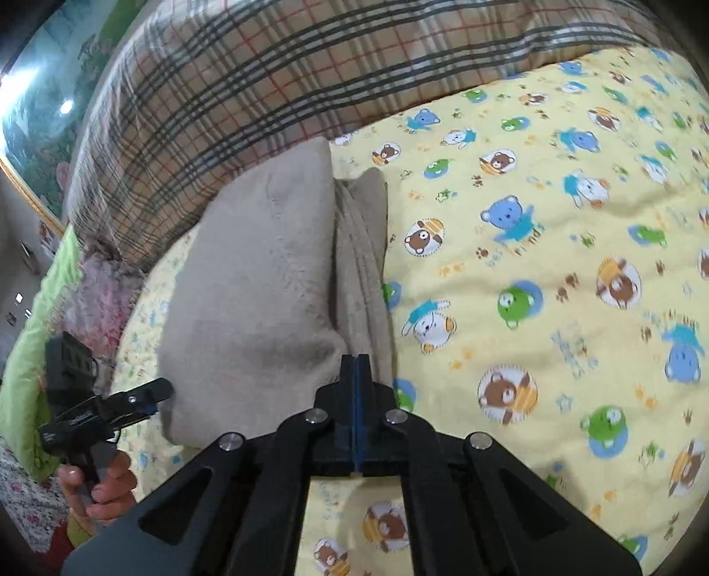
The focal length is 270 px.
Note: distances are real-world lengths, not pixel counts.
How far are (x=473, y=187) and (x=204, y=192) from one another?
412 millimetres

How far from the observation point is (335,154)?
288 mm

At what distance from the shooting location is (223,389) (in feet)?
0.553

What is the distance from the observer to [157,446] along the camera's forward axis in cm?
24.8

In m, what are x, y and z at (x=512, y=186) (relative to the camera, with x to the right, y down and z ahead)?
(0.107, -0.071, 0.148)

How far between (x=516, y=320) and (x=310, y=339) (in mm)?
112

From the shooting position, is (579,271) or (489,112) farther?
(489,112)

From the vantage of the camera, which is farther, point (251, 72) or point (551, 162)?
point (251, 72)

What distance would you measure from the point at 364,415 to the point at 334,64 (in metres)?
0.322

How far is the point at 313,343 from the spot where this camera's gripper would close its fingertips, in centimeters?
3.1

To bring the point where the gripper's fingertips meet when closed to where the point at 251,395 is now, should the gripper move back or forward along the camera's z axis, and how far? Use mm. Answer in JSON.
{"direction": "forward", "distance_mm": 31}

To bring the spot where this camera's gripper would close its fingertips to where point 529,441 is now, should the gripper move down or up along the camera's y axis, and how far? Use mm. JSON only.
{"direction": "down", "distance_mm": 33}

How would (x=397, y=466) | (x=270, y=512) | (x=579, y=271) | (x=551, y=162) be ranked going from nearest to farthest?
1. (x=270, y=512)
2. (x=397, y=466)
3. (x=579, y=271)
4. (x=551, y=162)

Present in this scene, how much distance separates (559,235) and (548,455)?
0.116 metres

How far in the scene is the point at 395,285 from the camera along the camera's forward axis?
0.597ft

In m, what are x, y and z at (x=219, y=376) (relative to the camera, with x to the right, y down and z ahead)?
(-0.094, 0.059, 0.172)

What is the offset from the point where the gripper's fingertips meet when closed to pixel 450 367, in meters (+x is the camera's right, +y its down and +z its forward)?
(0.052, 0.003, 0.007)

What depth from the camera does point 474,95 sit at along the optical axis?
0.206 m

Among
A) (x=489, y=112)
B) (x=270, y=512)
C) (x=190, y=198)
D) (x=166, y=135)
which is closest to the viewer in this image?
(x=270, y=512)

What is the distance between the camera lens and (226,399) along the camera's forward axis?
166 mm

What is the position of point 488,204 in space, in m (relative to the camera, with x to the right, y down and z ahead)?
(0.089, -0.057, 0.155)

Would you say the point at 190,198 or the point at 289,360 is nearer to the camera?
the point at 289,360

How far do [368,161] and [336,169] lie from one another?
45mm

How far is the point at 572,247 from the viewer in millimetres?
111

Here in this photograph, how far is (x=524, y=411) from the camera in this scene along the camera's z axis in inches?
3.97

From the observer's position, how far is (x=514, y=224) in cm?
13.9

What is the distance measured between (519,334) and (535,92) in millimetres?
231
